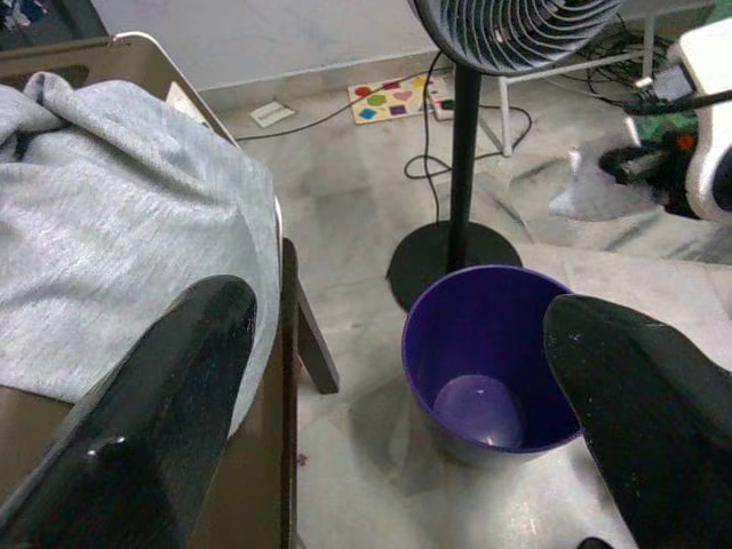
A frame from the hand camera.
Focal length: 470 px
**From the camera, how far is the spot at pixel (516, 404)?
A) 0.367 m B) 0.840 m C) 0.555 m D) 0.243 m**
B

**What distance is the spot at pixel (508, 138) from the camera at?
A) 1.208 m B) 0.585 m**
A

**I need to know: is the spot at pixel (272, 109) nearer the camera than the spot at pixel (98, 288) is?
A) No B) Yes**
A

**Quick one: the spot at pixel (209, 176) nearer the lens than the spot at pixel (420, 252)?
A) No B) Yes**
B

